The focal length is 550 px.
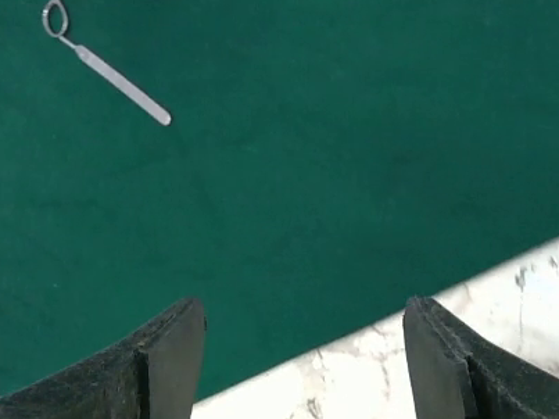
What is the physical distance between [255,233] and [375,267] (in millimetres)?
81

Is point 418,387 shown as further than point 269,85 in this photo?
No

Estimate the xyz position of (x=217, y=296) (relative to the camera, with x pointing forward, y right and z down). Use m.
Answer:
(0.359, -0.040, 0.057)

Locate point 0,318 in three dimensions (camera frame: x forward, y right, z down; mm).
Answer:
(488, -240, 95)

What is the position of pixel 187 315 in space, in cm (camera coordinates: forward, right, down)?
(13.1, -2.1, 2.5)

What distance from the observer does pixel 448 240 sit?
0.275 metres

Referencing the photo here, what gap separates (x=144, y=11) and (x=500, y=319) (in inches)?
11.76

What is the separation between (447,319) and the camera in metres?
0.118

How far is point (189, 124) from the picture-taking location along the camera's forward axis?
365 millimetres

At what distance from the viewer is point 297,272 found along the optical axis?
0.325 metres

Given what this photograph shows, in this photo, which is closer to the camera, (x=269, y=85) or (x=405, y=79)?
(x=405, y=79)

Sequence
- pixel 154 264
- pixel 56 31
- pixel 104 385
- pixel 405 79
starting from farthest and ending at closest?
pixel 56 31
pixel 154 264
pixel 405 79
pixel 104 385

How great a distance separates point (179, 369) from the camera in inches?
4.83

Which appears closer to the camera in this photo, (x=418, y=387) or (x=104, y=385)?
(x=104, y=385)

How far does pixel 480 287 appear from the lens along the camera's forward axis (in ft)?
0.882

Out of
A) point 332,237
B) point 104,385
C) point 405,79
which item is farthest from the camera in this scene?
point 332,237

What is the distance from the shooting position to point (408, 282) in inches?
11.30

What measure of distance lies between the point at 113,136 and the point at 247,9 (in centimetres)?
13.8

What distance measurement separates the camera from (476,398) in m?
0.084

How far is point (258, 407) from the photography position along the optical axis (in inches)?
13.78

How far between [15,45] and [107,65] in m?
0.106

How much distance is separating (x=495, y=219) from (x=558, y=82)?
0.070m

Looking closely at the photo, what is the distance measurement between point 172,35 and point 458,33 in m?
0.189
